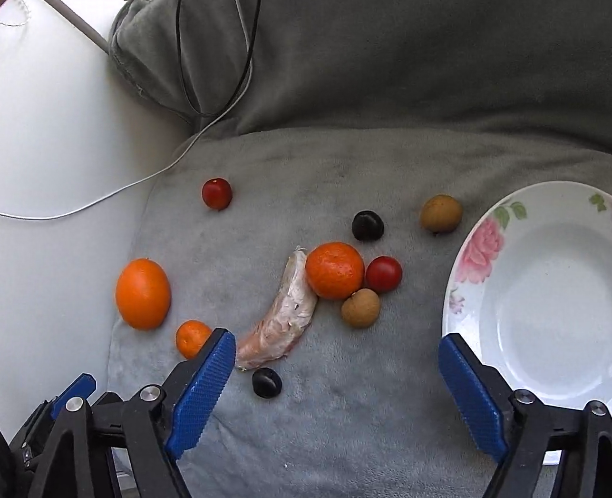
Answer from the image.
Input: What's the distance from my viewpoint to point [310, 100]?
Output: 26.3 centimeters
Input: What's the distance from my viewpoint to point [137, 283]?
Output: 26.2 centimeters
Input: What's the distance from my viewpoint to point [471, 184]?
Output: 19.0 centimeters
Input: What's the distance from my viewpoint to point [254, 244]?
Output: 26.4 centimeters
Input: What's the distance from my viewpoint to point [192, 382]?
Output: 7.8 centimeters
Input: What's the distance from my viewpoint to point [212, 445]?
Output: 21.7 centimeters
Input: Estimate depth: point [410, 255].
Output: 19.8 centimeters
